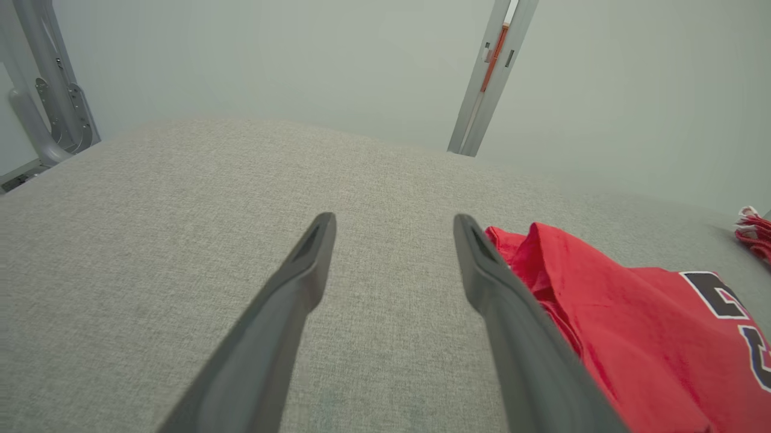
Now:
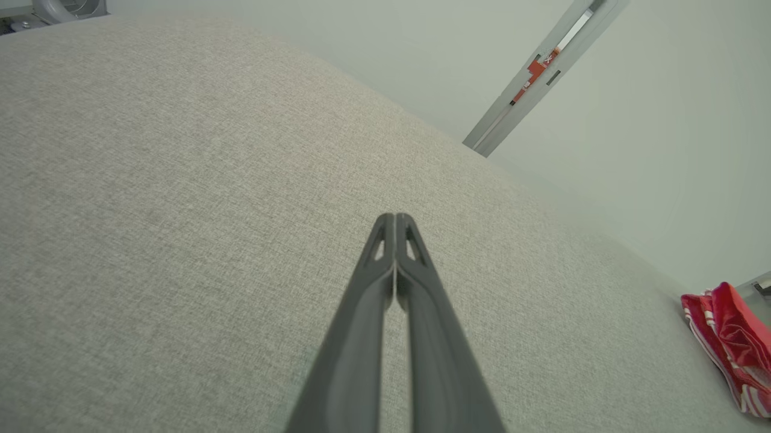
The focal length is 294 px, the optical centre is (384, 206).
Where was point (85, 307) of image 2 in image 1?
[93, 406]
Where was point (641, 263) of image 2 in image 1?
[661, 204]
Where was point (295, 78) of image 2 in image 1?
[257, 146]
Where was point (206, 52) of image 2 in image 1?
[173, 151]
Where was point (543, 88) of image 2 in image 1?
[504, 70]
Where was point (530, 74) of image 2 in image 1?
[487, 62]
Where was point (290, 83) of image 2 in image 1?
[253, 153]
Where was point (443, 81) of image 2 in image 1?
[408, 98]
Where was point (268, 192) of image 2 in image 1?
[242, 258]
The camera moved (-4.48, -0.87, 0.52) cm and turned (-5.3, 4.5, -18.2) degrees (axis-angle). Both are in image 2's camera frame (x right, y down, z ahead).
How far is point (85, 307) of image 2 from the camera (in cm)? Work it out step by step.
Match in image 1: (93, 406)
Lens distortion: too large to triangulate
Depth by eye ≈ 12.2 cm
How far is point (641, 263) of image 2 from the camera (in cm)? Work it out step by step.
Match in image 1: (661, 204)
Lens distortion: too large to triangulate
Depth by eye ≈ 47.3 cm
